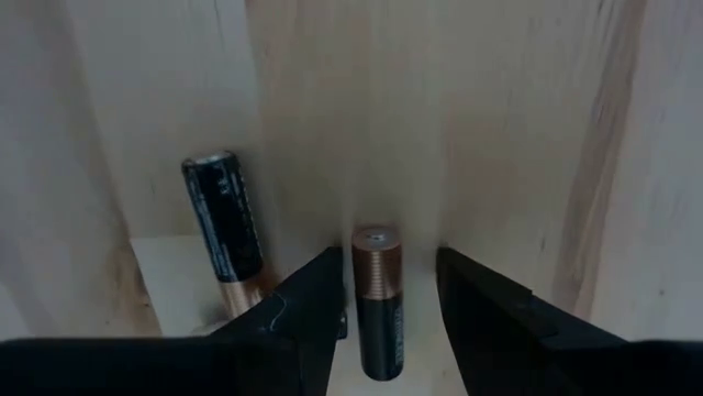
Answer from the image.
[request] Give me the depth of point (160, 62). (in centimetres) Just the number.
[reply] 8.6
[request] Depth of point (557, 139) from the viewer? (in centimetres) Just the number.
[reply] 9.2
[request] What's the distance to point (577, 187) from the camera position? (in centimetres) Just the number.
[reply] 9.6
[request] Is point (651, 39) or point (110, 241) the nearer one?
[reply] point (651, 39)
